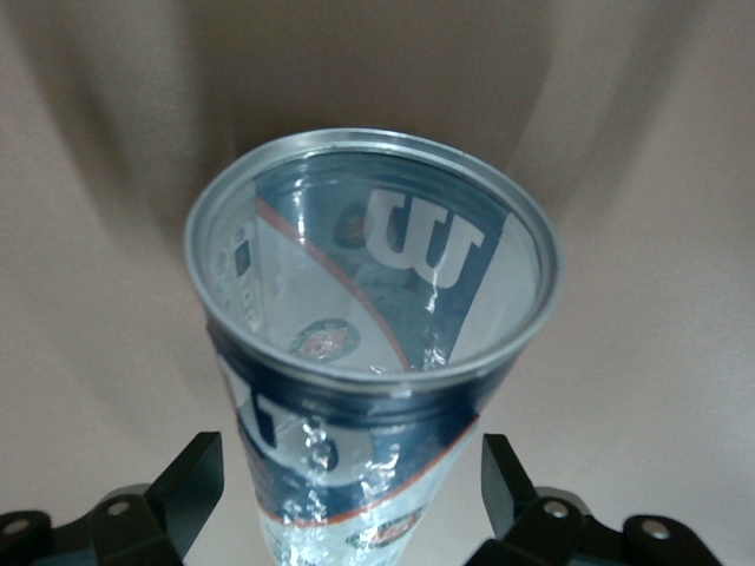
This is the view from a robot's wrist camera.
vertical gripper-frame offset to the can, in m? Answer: 0.07 up
